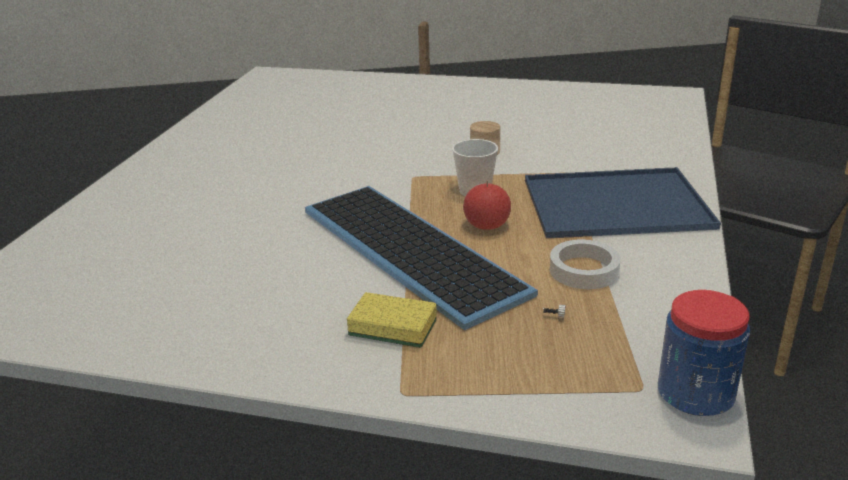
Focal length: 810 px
Please report the distance between the lens and the cup near (474, 165). I need it in metres.
1.36 metres
The tray near (618, 203) is less than 0.7 metres from camera, true? True or false?
False
Estimate the camera's range to the keyboard near (422, 257). I need it in metres.
1.20 metres
What distance separates the spot at (586, 187) from the camera? I need it in metres.
1.42 metres
How long would a straight line from the jar near (703, 352) to the tray near (618, 203) be? I need it in metres.
0.53 metres
